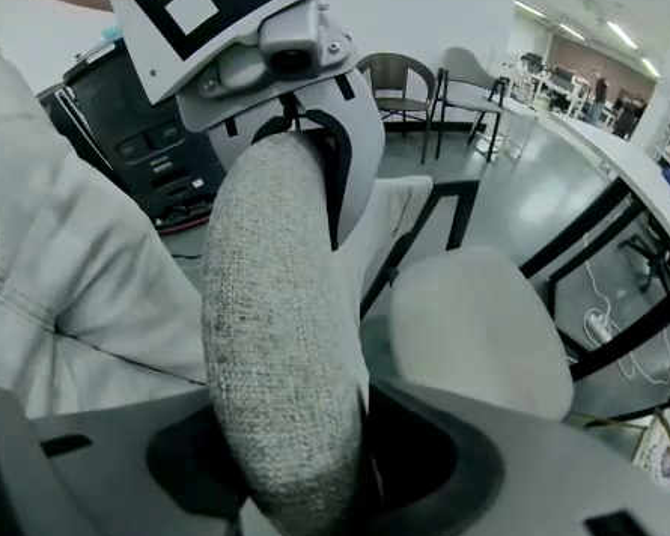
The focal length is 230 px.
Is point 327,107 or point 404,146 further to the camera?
point 404,146

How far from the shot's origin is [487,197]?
1369mm

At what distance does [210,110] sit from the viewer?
0.327ft

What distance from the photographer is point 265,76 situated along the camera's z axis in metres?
0.090

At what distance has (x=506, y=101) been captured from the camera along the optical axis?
1.441 meters

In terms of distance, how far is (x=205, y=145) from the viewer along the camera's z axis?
3.113 feet

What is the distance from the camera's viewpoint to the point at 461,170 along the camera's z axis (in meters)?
1.535

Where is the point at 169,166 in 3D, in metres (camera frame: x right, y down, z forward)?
(-0.830, -0.516, 0.927)

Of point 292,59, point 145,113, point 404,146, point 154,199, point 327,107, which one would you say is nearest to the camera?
point 292,59

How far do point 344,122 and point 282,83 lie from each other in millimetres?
39

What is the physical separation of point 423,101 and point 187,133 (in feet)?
5.646

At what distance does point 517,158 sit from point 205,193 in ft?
8.551

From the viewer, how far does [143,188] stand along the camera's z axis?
0.946m

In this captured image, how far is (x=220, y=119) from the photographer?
0.338ft

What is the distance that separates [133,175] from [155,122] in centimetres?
31.8

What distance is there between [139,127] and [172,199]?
0.428m

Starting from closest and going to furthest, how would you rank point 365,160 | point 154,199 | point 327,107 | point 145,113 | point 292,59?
point 292,59, point 327,107, point 365,160, point 145,113, point 154,199

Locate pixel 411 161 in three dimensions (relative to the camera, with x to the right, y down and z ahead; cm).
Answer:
(58.0, -79.1, 157.5)

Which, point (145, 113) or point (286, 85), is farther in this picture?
point (145, 113)

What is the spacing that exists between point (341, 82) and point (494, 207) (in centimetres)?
164.3

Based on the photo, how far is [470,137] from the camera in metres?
1.763

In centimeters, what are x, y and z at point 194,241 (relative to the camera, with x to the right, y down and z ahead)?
(-80.1, -15.2, 116.5)
